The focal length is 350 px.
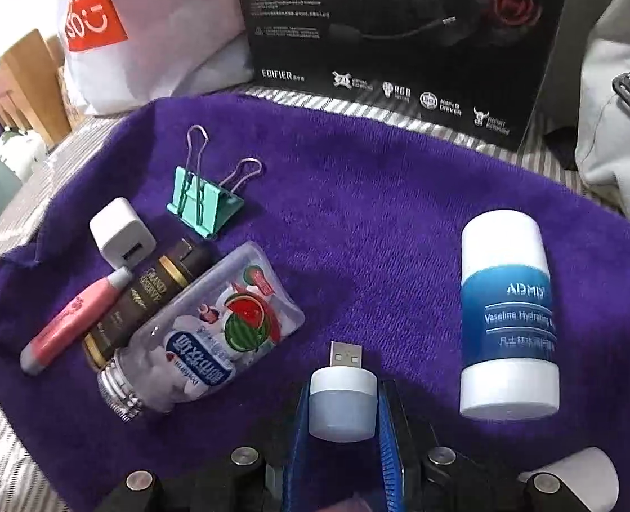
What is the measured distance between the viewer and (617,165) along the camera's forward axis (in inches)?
4.97

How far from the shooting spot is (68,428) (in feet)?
0.407

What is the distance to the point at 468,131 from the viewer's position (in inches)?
7.98

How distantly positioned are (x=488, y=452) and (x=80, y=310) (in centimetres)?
19.7

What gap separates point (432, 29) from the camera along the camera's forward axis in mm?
160

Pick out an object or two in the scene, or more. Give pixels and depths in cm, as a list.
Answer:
- candy bottle (218,330): 11.3 cm
- small white tube (597,481): 6.4 cm
- purple towel (381,212): 16.5 cm
- small white USB light (340,406): 9.9 cm

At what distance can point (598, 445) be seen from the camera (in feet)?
0.290

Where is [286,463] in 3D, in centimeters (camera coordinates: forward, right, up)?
(7.2, -0.8, -4.9)

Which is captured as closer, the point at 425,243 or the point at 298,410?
the point at 298,410

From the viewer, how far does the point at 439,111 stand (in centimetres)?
20.3

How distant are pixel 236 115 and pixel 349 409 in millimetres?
170

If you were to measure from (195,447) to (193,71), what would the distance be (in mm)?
264

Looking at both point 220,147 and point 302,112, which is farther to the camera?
point 220,147

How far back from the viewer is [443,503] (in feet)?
0.191

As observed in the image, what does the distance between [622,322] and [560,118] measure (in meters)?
0.162

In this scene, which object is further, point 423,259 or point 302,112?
point 302,112

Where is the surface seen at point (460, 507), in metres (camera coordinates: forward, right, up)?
(0.052, 0.029, -0.051)

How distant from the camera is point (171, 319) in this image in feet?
0.357
